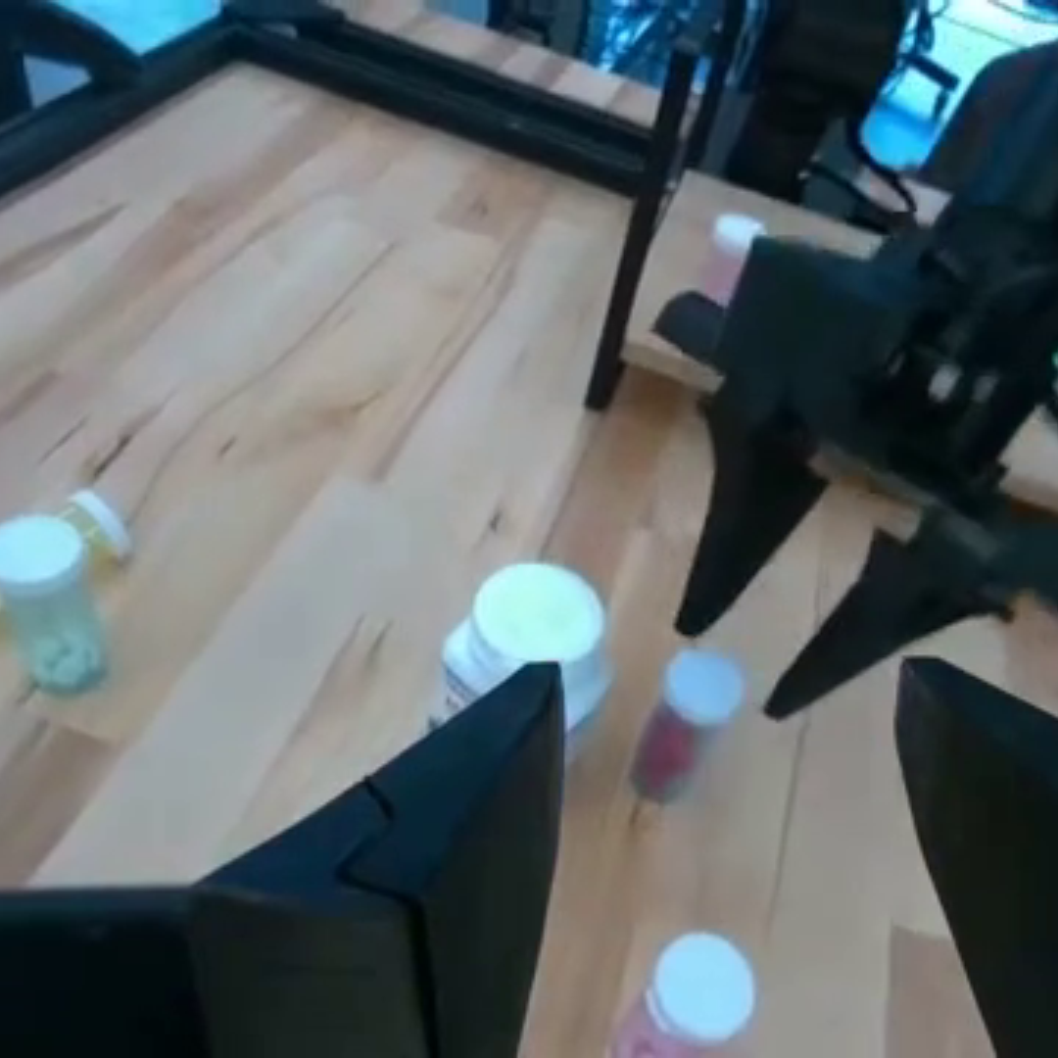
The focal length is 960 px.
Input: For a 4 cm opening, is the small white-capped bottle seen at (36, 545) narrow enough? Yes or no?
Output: yes
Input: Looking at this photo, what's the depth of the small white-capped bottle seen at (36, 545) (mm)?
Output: 278 mm
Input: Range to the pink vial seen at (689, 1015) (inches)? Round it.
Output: 9 in
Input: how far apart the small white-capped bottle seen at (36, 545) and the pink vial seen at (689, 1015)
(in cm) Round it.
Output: 23 cm
